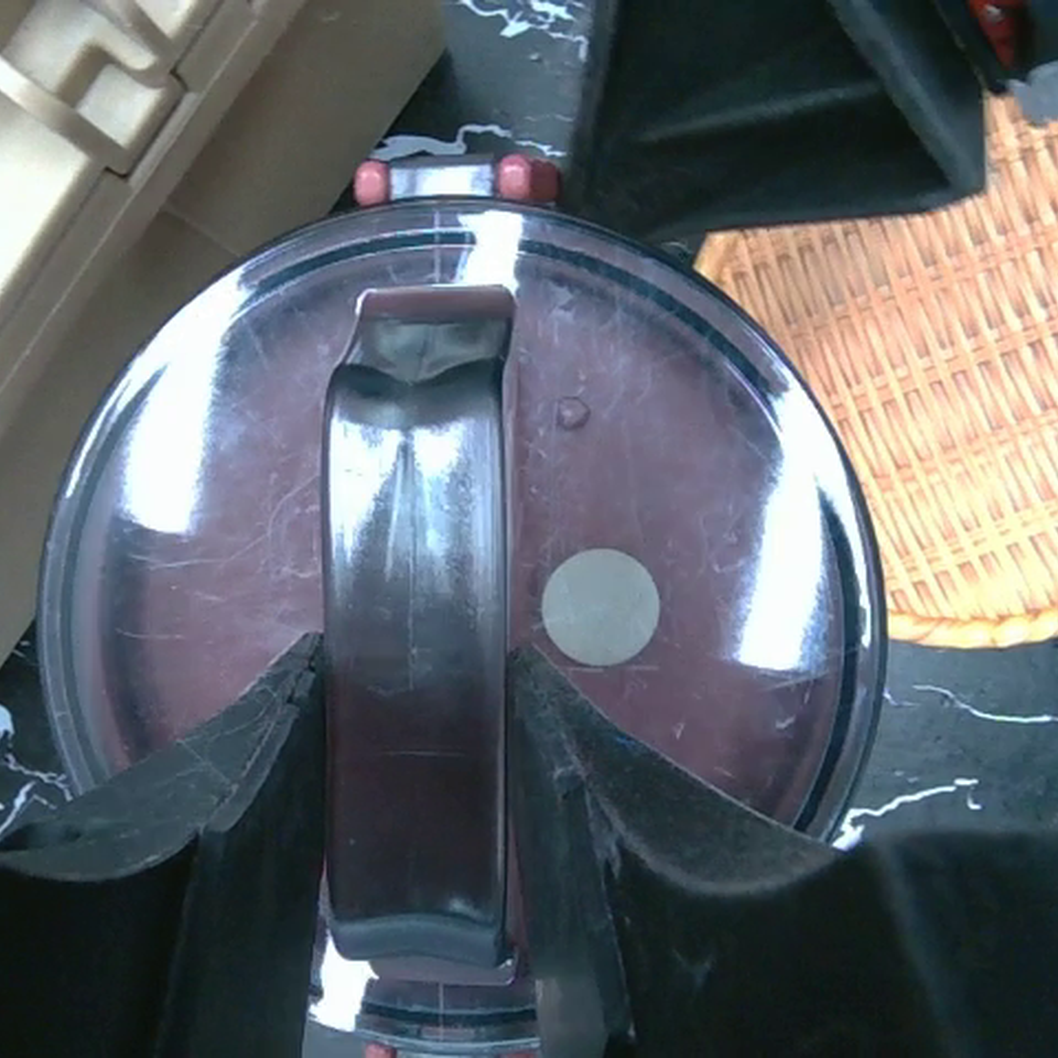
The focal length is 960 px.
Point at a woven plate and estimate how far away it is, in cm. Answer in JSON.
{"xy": [1037, 336], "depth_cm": 30.0}
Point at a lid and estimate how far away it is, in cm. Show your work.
Location: (686, 563)
Edge pixels: (64, 479), (867, 530)
Span in the image = sqrt((867 - 64)^2 + (530 - 479)^2) = 805 px
True span ≈ 13.4 cm
Depth = focal length * true span / span in the image = 960 * 13.4 / 805 = 16.0 cm
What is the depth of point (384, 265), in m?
0.157
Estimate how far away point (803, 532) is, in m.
0.156
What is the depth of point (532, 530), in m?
0.164
